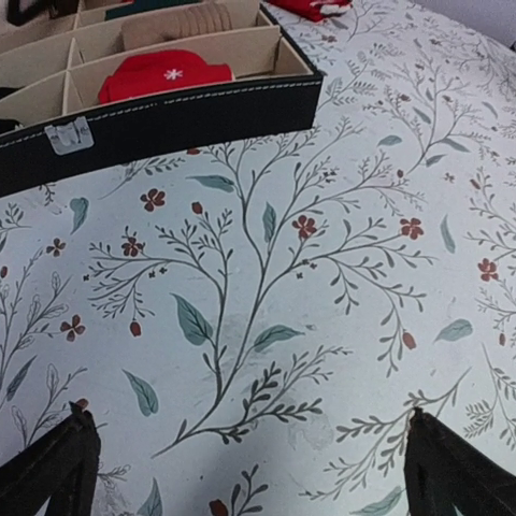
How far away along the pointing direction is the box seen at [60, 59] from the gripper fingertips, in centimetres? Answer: 23.6
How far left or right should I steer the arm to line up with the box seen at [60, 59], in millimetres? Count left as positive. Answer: 161
